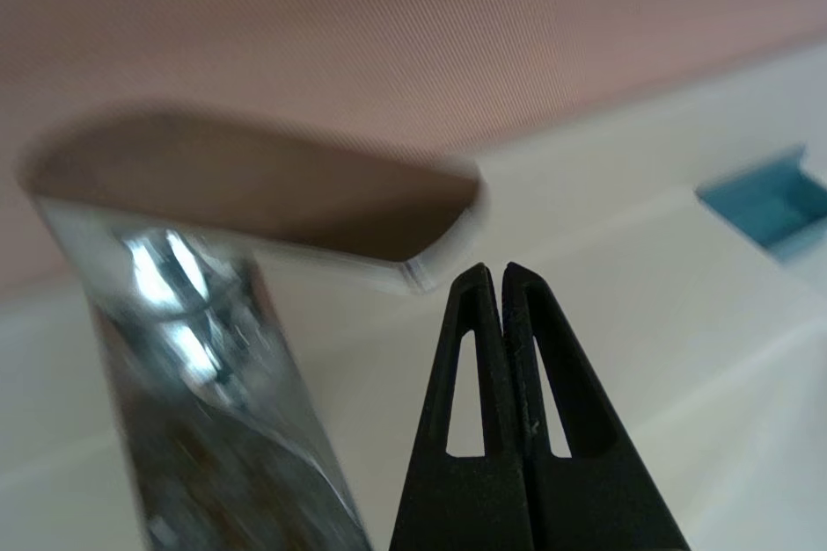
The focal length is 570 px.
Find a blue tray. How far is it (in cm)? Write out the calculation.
Location: (772, 202)
Opposite edges: (749, 170), (809, 247)
Span in pixels = √((809 − 749)² + (247 − 170)²) = 98 px
Actual span ≈ 6.7 cm
Distance = focal length × actual span / span in pixels = 570 × 6.7 / 98 = 39.0 cm
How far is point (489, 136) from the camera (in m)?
0.295
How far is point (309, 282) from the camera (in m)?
0.275
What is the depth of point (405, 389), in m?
0.287
